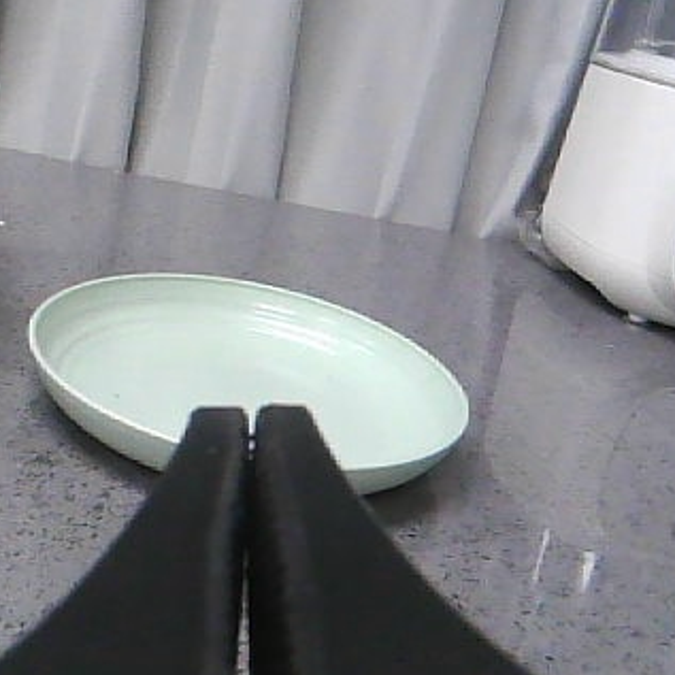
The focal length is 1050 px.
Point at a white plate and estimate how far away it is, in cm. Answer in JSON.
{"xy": [139, 350], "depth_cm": 50.7}
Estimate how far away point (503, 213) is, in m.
0.897
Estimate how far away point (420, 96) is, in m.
0.868
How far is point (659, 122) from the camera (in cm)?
70.4
